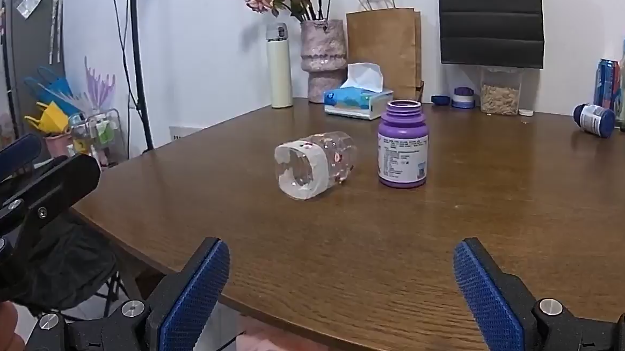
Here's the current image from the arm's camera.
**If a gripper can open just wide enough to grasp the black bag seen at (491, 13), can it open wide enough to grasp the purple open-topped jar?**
yes

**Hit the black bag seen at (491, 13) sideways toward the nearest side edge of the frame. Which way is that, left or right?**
right

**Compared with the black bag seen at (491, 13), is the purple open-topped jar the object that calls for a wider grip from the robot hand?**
no

